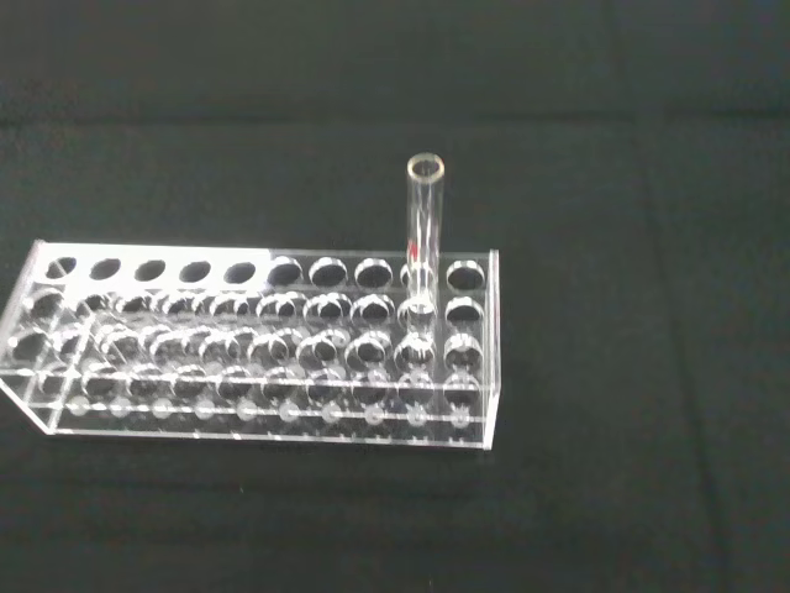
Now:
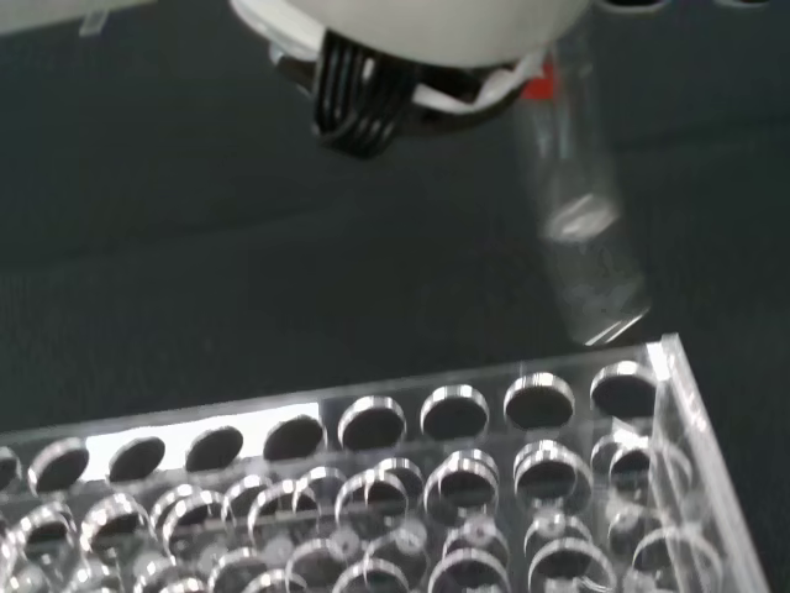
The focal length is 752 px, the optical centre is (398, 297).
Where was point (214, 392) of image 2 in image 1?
[209, 234]
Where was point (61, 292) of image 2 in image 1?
[101, 141]
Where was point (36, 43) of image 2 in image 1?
out of view
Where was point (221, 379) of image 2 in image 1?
[215, 227]
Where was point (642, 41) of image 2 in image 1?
[562, 18]
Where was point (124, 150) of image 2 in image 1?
[151, 28]
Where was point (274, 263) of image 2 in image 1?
[260, 149]
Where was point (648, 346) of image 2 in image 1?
[491, 252]
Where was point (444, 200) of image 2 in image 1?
[389, 123]
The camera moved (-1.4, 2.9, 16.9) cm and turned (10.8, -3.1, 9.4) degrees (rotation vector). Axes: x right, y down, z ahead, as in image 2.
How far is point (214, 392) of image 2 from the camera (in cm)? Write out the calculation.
Same point in image 1: (209, 234)
Lens distortion: small
Without the rotation = (209, 234) rotated by (-10.8, 3.1, -9.4) degrees = (255, 404)
Parallax in x = 255 − 214 = 41 px
Pixels from centre = 255 − 398 = -143 px
Depth = (focal length × move right − pixels from centre × move ahead) / parallax = (752 × (-1.4) − (-143) × 16.9) / 41 = (-1052.8 − (-2416.7)) / 41 = 1363.9 / 41 = 33.3 cm
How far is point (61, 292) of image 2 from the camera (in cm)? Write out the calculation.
Same point in image 1: (101, 141)
Lens distortion: small
Without the rotation = (101, 141) rotated by (-10.8, 3.1, -9.4) degrees = (142, 331)
Parallax in x = 142 − 61 = 81 px
Pixels from centre = 142 − 398 = -256 px
Depth = (focal length × move right − pixels from centre × move ahead) / parallax = (752 × (-1.4) − (-256) × 16.9) / 81 = (-1052.8 − (-4326.4)) / 81 = 3273.6 / 81 = 40.4 cm
